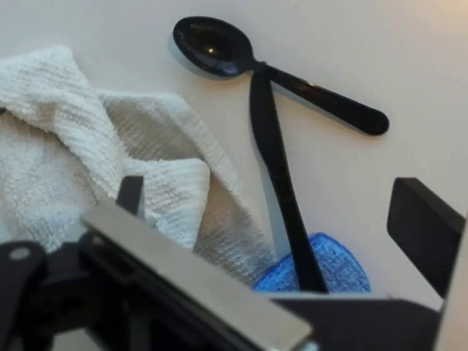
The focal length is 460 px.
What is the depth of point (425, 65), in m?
0.30
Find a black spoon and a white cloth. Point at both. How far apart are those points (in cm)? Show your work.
Black spoon: at (214, 45), depth: about 32.4 cm
White cloth: at (72, 137), depth: about 29.8 cm
Gap in the image plane: about 11.4 cm
Depth gap = 32.4 - 29.8 = 2.6 cm
Distance = sqrt(gap in the image plane^2 + depth gap^2) = sqrt(11.4^2 + 2.6^2) = 11.7 cm
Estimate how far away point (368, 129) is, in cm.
30.4
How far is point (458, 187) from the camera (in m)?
0.30
